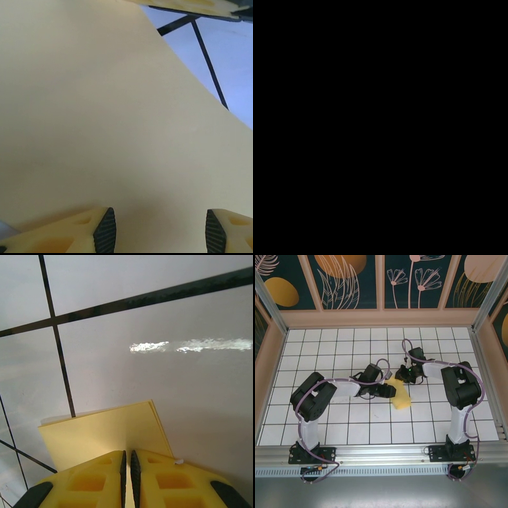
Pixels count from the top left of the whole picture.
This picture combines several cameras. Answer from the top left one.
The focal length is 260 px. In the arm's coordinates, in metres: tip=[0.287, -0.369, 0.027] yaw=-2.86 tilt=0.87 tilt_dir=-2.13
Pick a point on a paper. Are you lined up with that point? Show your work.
Paper: at (81, 114)
Spot straight below the gripper: (133, 211)
Offset right in the image ≈ -0.024 m
Offset up in the image ≈ 0.038 m
Image right, in the arm's axes = (cos(yaw), sin(yaw)) = (cos(-2.86), sin(-2.86)) = (-0.961, -0.278)
Image up, in the arm's axes = (-sin(yaw), cos(yaw)) = (0.278, -0.961)
Move = offset right * image right + offset up * image up = -0.024 * (-0.961, -0.278) + 0.038 * (0.278, -0.961) = (0.034, -0.030) m
Target = tip + move = (0.287, -0.369) + (0.034, -0.030) = (0.321, -0.399) m
Length of the move = sqrt(0.034^2 + (-0.030)^2) = 0.045 m
Lined up (within 0.02 m)? 0.045 >= 0.02, so no
